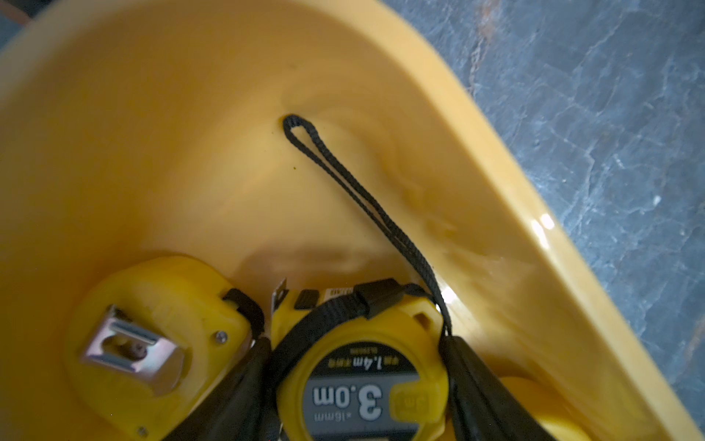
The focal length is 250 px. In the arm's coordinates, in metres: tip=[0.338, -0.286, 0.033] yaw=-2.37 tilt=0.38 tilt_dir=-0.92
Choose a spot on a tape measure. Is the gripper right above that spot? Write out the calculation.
Tape measure: pixel (344, 397)
Going straight down, the gripper lands at: (356, 353)
Gap right in the image ≈ -0.005 m
Gap up in the image ≈ 0.001 m
Image right, in the arm's axes = (cos(yaw), sin(yaw)) = (cos(-2.37), sin(-2.37)) = (-0.717, -0.697)
Image up, in the arm's axes = (-sin(yaw), cos(yaw)) = (0.697, -0.717)
Move = gap right × image right + gap up × image up = -0.005 × (-0.717, -0.697) + 0.001 × (0.697, -0.717) = (0.004, 0.003) m
Goal = tip + move = (0.338, -0.286) + (0.004, 0.003) = (0.342, -0.283) m
Distance to move = √(0.004² + 0.003²) = 0.005 m
Lined up (within 0.02 m)? 0.005 < 0.02, so yes
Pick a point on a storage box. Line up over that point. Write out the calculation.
Storage box: pixel (476, 192)
Going straight down, the gripper lands at: (356, 353)
Gap right in the image ≈ 0.024 m
Gap up in the image ≈ 0.059 m
Image right, in the arm's axes = (cos(yaw), sin(yaw)) = (cos(-2.37), sin(-2.37)) = (-0.717, -0.697)
Image up, in the arm's axes = (-sin(yaw), cos(yaw)) = (0.697, -0.717)
Move = gap right × image right + gap up × image up = 0.024 × (-0.717, -0.697) + 0.059 × (0.697, -0.717) = (0.024, -0.059) m
Goal = tip + move = (0.338, -0.286) + (0.024, -0.059) = (0.362, -0.345) m
Distance to move = √(0.024² + (-0.059)²) = 0.064 m
Lined up already (within 0.02 m)? 0.064 ≥ 0.02, so no
